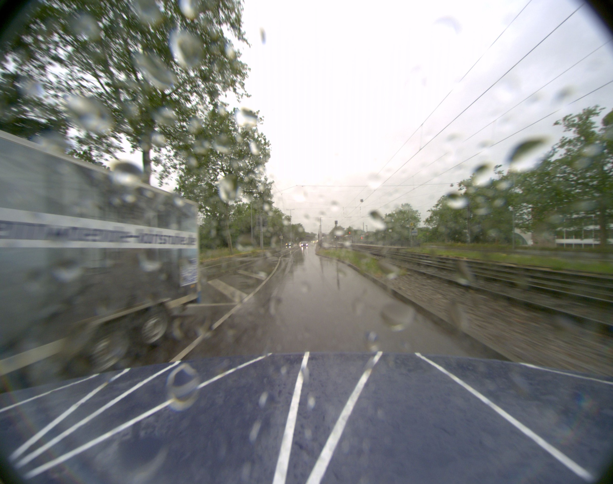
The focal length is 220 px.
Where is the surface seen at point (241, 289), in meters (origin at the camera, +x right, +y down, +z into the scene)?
(-2.45, 1.68, 7.98)

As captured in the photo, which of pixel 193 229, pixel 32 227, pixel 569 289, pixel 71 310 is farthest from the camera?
pixel 569 289

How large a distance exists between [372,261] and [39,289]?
441 inches

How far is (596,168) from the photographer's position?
737 inches

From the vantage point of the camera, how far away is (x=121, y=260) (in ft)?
10.1

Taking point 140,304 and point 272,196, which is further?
point 272,196

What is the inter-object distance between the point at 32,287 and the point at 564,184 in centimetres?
3464

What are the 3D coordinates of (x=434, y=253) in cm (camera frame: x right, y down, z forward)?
(1094, 77, 1860)

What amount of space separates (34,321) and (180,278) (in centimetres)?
220

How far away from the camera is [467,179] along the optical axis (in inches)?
1351

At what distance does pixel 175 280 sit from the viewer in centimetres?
417

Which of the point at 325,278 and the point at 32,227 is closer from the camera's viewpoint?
the point at 32,227

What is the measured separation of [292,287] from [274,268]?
5.92 metres

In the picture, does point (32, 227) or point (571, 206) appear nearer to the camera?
point (32, 227)

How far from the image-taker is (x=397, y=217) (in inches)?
2522

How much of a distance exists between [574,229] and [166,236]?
37652 millimetres

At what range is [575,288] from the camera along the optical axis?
5988 mm

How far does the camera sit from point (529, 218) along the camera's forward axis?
3019cm

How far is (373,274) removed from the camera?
8.54 meters

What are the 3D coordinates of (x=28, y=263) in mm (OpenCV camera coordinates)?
(-2713, 184, 2096)

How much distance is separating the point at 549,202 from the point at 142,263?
1548 inches

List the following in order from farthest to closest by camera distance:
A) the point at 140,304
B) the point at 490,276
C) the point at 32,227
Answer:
the point at 490,276, the point at 140,304, the point at 32,227

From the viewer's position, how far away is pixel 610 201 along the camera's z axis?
1822 centimetres
